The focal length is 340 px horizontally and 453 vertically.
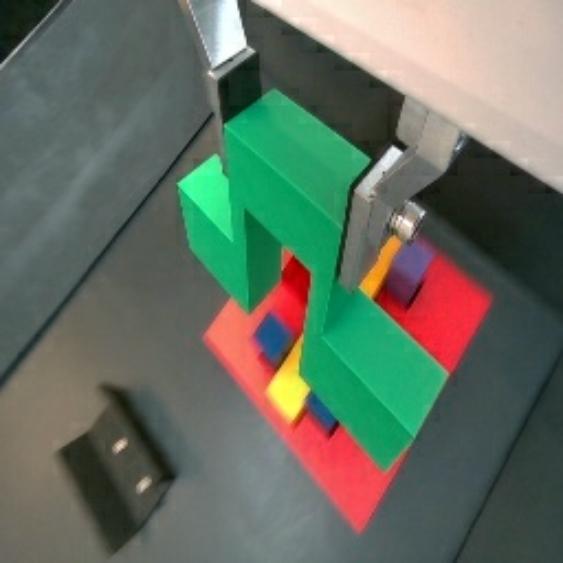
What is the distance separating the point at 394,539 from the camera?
37.2 cm

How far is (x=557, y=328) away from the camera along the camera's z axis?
0.401m

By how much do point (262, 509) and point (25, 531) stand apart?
1.014 ft

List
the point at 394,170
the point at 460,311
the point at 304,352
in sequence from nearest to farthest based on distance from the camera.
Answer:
the point at 394,170
the point at 304,352
the point at 460,311

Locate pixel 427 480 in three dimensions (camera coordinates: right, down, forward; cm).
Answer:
(17.1, 16.8, 38.2)

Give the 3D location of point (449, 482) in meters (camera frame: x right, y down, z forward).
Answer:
(0.194, 0.168, 0.378)

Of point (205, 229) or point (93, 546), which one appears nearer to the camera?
point (205, 229)

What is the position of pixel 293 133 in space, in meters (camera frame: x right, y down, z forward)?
(0.008, -0.046, 0.142)

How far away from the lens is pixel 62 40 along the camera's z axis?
46.7 centimetres

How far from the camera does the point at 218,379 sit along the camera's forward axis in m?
0.448

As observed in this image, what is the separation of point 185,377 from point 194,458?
7.8 cm

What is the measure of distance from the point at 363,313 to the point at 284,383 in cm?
19.9

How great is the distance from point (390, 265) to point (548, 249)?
7.06 inches

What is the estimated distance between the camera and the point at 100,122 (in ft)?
1.635

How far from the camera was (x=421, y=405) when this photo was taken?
0.148m

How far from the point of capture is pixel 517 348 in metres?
0.402

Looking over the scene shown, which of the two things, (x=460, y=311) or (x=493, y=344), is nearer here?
(x=460, y=311)

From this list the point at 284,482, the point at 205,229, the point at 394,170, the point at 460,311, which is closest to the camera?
the point at 394,170

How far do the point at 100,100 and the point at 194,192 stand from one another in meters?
0.389

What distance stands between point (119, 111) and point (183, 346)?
281mm

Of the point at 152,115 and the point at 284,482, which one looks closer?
the point at 284,482

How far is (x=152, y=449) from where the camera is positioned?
1.353ft

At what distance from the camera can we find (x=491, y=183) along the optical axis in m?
0.375
